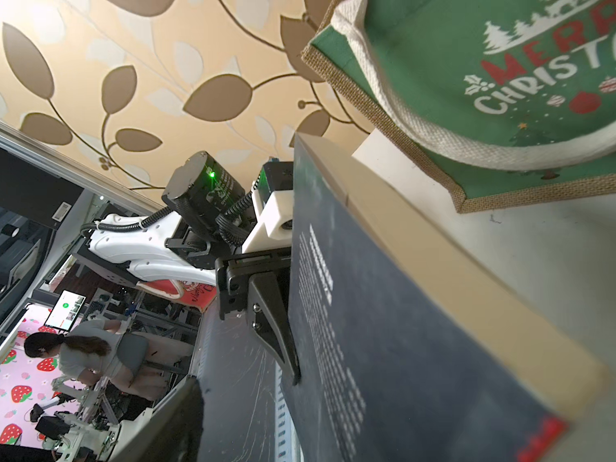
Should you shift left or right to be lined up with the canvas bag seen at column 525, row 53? Right.
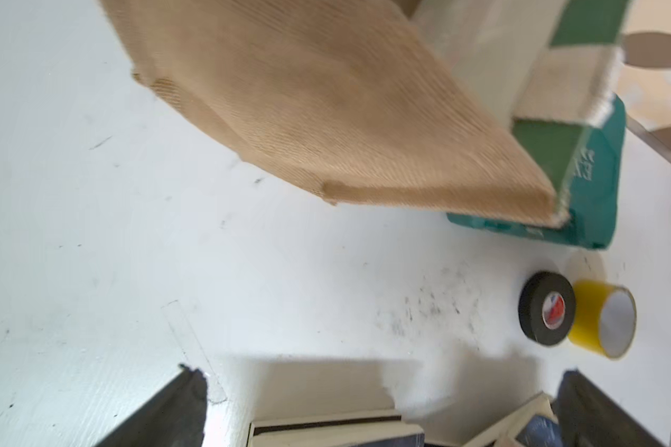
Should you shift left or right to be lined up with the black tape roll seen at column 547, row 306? Right.
